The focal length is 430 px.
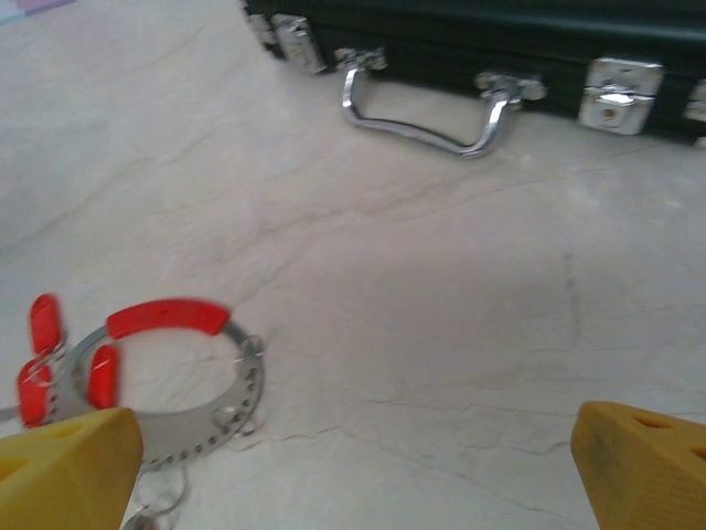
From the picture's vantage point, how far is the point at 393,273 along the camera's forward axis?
0.752 ft

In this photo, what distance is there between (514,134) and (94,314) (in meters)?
0.283

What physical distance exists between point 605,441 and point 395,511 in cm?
12.4

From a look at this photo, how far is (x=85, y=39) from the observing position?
1.506ft

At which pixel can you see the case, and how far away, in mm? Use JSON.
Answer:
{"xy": [474, 33], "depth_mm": 212}

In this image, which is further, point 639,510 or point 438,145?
point 438,145

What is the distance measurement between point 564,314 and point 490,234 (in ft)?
0.173

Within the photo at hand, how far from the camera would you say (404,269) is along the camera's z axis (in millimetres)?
228

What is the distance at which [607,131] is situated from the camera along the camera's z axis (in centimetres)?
22.7

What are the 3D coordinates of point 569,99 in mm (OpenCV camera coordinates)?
(110, -82, 213)

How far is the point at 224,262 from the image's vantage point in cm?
26.7

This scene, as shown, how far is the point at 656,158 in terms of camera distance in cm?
21.3

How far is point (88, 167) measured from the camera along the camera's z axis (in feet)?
1.165

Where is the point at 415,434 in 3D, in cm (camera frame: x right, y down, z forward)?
(3.0, 7.4, 19.2)

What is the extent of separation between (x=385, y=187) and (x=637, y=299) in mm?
138

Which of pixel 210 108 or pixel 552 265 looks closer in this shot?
pixel 552 265

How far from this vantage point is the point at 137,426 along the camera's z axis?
3.67 inches

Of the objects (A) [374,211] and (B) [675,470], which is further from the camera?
(A) [374,211]
